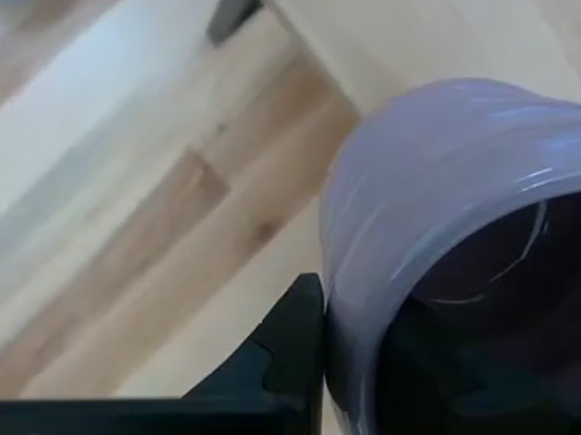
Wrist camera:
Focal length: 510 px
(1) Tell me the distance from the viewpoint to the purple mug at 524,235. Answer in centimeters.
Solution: 15.6 centimeters
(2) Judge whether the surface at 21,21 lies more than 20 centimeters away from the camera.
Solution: yes
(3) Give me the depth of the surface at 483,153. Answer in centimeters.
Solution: 8.8 centimeters
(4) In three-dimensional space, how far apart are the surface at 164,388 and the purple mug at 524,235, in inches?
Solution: 11.0 inches
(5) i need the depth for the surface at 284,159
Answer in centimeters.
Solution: 34.7 centimeters
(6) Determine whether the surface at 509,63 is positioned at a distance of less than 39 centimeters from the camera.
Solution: yes
